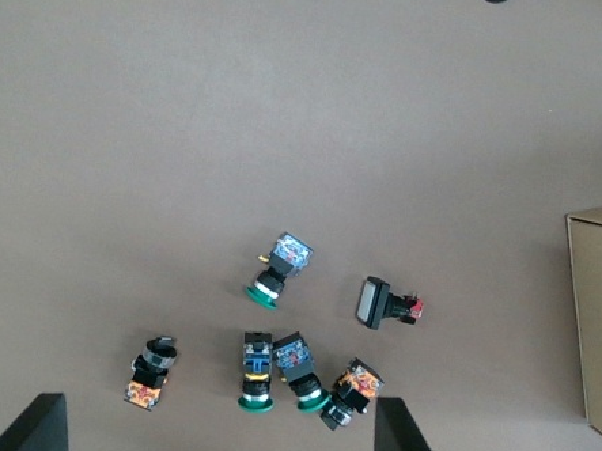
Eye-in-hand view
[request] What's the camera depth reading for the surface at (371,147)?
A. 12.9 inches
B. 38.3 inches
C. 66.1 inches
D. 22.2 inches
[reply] D.
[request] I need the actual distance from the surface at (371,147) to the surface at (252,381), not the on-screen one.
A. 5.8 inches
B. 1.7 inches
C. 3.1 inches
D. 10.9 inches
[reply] D.
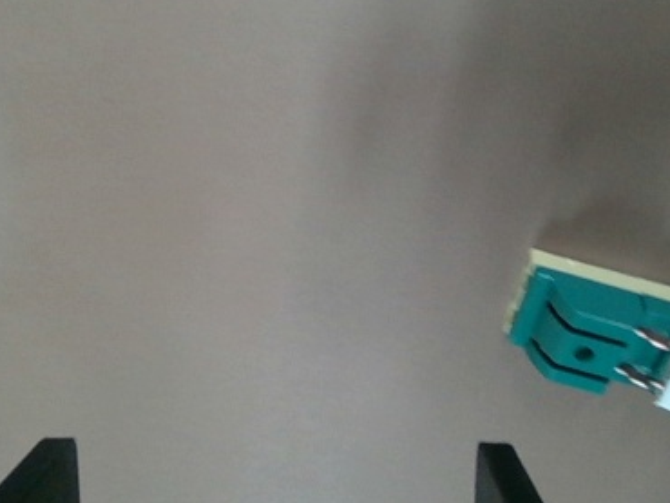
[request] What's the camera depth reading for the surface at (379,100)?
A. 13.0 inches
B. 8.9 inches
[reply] A.
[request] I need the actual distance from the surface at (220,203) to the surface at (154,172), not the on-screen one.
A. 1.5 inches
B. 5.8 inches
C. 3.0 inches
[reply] A.
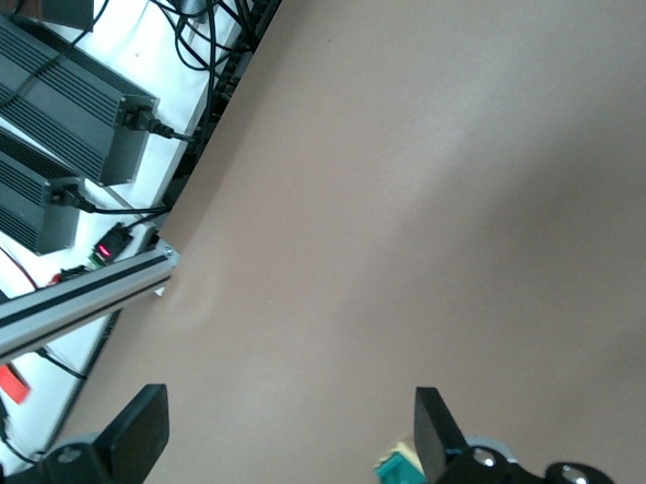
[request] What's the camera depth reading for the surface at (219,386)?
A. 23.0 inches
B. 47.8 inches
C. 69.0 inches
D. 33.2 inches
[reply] A.
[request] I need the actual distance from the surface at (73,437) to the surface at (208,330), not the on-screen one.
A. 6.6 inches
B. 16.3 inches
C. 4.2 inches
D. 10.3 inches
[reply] B.
